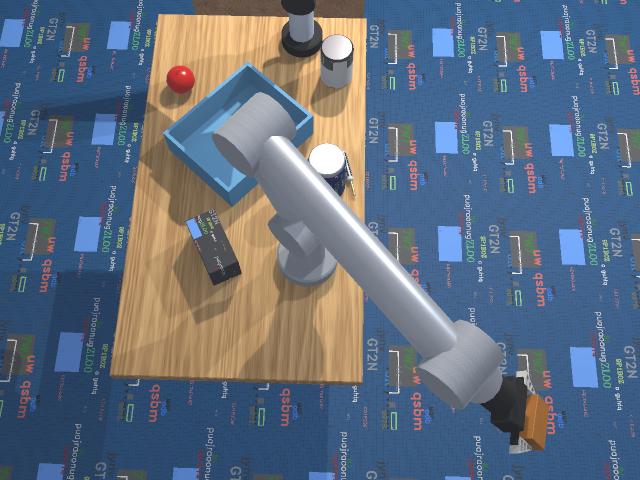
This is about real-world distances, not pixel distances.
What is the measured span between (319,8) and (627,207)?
1209mm

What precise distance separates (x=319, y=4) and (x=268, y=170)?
1253mm

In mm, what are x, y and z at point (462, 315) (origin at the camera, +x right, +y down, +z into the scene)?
(450, 239, 2449)

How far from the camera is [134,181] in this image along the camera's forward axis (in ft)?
8.646

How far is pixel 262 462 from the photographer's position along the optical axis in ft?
7.490

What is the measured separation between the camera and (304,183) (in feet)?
4.095

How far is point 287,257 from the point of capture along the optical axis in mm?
1596

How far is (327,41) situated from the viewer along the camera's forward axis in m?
1.708

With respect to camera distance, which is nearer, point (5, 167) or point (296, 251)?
point (296, 251)

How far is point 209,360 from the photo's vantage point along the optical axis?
1551 mm

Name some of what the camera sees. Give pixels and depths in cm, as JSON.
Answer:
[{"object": "box", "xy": [213, 247], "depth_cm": 156.5}, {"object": "block", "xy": [535, 422], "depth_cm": 134.6}]

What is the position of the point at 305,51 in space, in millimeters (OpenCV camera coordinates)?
(-34, -437, 1799)

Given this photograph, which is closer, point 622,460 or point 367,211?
point 622,460

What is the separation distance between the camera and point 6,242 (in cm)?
255.3

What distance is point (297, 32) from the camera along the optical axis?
1.767 metres

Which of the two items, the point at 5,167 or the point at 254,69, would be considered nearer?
the point at 254,69

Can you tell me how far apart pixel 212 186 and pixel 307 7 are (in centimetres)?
43.5

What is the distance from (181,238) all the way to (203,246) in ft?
0.348
